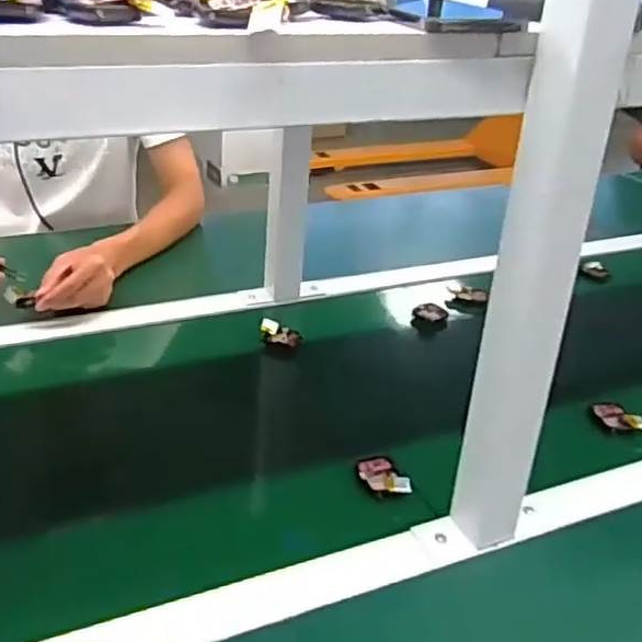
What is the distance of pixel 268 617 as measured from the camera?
1.913 feet

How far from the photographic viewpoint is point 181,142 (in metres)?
1.100

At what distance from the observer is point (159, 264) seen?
1.027m

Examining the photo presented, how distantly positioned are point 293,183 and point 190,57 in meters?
0.482

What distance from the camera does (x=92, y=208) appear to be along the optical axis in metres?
1.118

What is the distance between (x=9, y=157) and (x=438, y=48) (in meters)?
0.800

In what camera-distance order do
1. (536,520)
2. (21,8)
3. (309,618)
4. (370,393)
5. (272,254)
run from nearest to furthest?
1. (21,8)
2. (309,618)
3. (536,520)
4. (272,254)
5. (370,393)

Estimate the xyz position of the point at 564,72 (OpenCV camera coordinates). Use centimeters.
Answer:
(15.3, -15.7, 43.3)

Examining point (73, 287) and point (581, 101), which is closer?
point (581, 101)

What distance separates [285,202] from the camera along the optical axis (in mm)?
862

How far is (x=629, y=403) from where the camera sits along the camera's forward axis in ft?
6.539

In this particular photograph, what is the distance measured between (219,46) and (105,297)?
1.840 feet

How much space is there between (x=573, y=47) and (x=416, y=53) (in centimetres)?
9.7

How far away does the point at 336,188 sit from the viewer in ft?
9.527

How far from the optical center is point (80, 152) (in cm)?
104.7

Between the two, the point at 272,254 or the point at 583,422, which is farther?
the point at 272,254

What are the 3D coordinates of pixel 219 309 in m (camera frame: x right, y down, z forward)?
(-0.138, -0.019, 0.941)

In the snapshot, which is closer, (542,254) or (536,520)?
(542,254)

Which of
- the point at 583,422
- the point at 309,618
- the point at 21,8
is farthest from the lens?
the point at 583,422

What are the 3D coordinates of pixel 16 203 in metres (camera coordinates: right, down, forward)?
(-0.481, -0.187, 1.054)

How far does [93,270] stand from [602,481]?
600 mm

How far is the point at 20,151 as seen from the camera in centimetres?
101.0

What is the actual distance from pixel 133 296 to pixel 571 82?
2.172 feet
